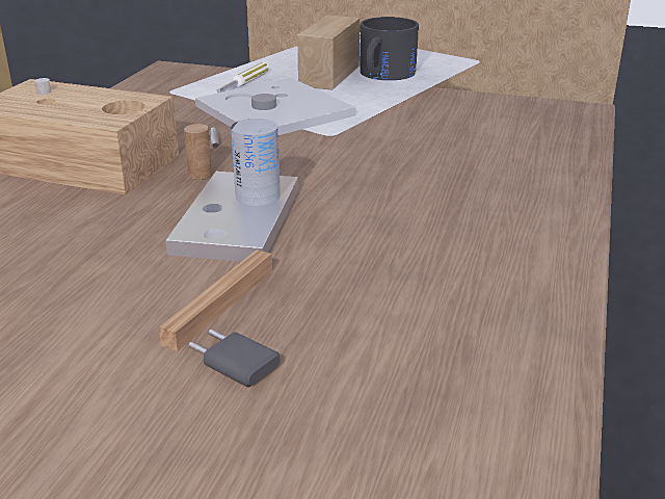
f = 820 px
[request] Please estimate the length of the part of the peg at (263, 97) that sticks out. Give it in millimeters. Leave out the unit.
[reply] 11
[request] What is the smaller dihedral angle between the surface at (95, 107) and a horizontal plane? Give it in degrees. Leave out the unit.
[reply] 0
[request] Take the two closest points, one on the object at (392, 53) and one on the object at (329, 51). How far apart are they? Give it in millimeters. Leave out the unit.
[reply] 6
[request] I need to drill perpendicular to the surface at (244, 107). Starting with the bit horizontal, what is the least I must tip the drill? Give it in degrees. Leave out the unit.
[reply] 86
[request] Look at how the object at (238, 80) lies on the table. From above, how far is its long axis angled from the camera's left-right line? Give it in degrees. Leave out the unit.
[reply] 63
